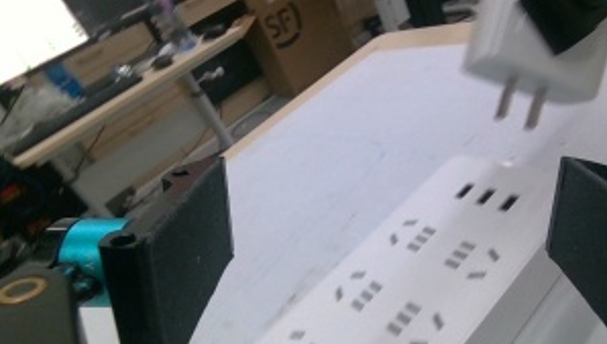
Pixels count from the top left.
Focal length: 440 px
I'd like to know which is nearer the camera: the spot at pixel x=200, y=200 or the charger at x=506, y=37. Answer in a sentence.
Of the two, the spot at pixel x=200, y=200 and the charger at x=506, y=37, the one nearest the camera is the spot at pixel x=200, y=200.
Which is at a greater distance from the camera, the spot at pixel x=290, y=304 or the spot at pixel x=80, y=45? Answer in a sentence.
For the spot at pixel x=290, y=304 versus the spot at pixel x=80, y=45, the deeper object is the spot at pixel x=80, y=45.
How far is the spot at pixel x=280, y=332 away from the charger at x=506, y=37? Answer in a sentence.
The spot at pixel x=280, y=332 and the charger at x=506, y=37 sit about 16.5 cm from each other.
Is the camera closer to the spot at pixel x=192, y=196 than to the spot at pixel x=280, y=202?
yes
Let me know the depth of the spot at pixel x=280, y=332. Answer in a sentence.
In camera coordinates, the spot at pixel x=280, y=332 has a depth of 21.7 cm.
Distance of the spot at pixel x=96, y=269 from the lens? Answer in a sentence.
The camera sees the spot at pixel x=96, y=269 at a depth of 7.9 cm.
